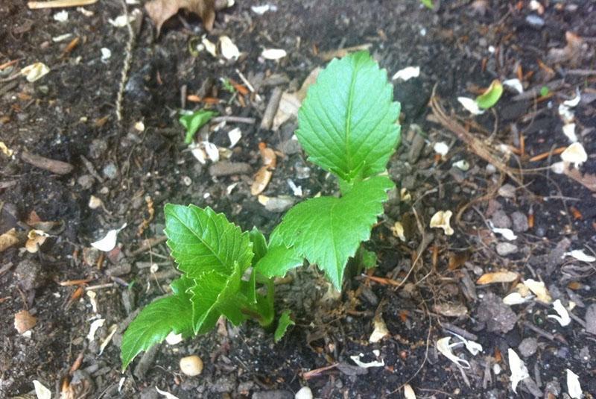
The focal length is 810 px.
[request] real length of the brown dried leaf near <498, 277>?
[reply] 0.8 in.
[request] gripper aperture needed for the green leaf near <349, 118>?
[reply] 1.6 in.
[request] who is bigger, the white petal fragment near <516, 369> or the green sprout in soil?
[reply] The green sprout in soil.
